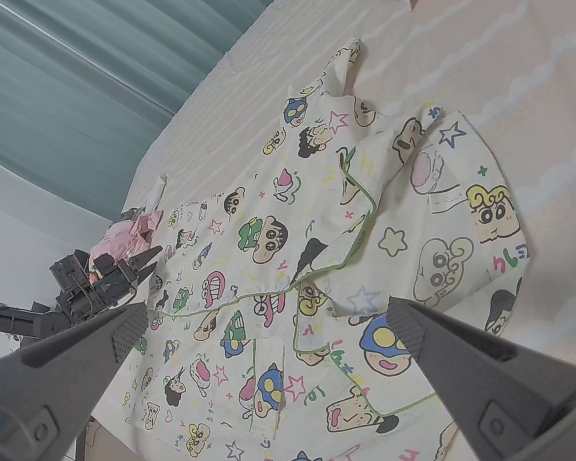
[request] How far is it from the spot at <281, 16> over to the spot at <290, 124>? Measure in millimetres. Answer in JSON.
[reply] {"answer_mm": 592}
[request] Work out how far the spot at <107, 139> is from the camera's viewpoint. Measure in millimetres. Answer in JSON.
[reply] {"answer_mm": 1589}
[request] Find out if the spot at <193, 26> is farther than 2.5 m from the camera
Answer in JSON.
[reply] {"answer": false}
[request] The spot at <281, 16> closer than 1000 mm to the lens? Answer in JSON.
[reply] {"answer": true}
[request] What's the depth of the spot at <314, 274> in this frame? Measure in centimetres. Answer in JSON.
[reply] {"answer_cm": 23.9}
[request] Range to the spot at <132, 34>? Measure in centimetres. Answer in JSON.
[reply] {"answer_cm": 102.6}
